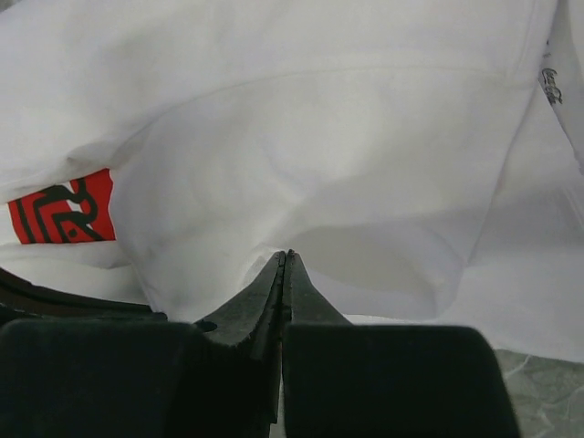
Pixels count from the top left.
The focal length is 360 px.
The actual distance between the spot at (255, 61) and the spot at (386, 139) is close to 3.3 inches.
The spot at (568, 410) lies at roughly 7.5 inches from the camera.
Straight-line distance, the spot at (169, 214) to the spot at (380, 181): 5.6 inches.
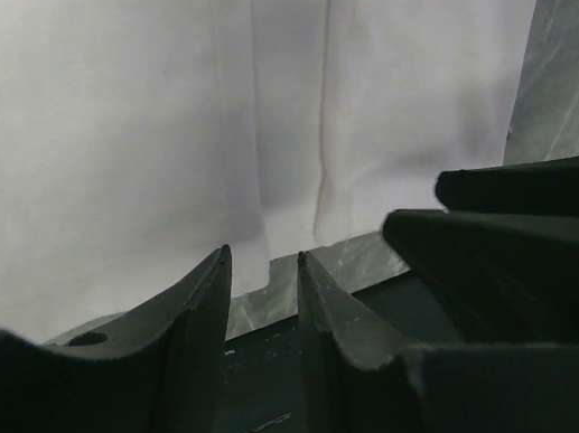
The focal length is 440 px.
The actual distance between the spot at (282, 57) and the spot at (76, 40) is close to 2.9 inches.
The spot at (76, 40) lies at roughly 5.5 inches from the camera.
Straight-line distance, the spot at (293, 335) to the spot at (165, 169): 4.8 inches.
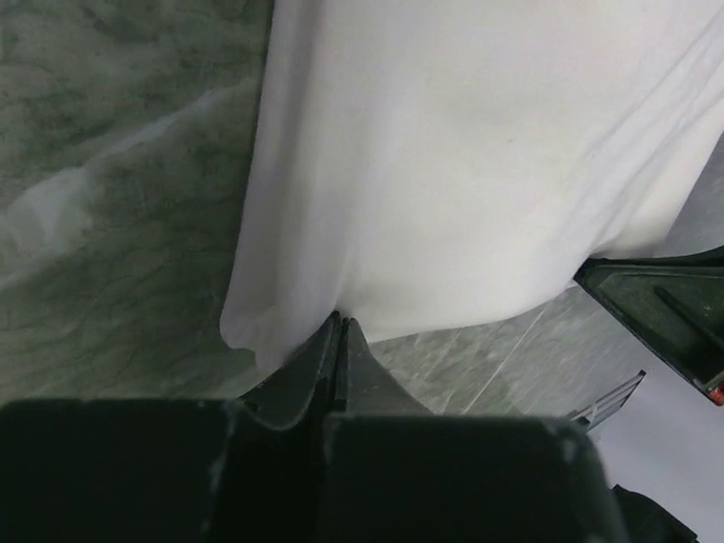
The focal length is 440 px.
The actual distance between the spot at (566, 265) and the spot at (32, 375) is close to 8.4 inches.
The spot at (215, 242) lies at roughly 4.4 inches from the camera.
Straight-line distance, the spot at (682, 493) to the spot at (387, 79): 32.0 inches.
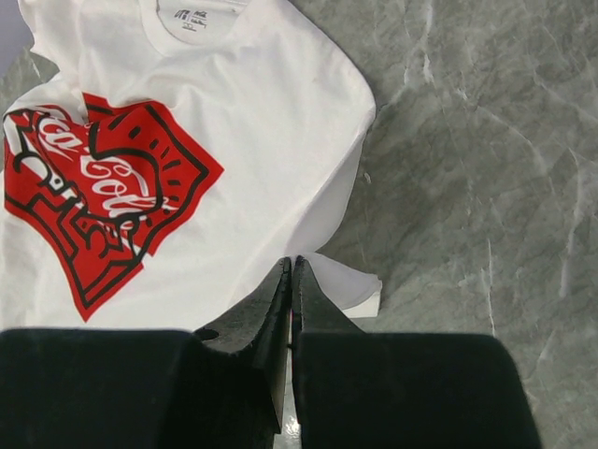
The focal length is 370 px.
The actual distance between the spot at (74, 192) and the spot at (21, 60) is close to 10.6 inches.
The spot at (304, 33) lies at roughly 12.3 inches from the camera.
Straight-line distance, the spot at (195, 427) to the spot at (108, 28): 18.0 inches.
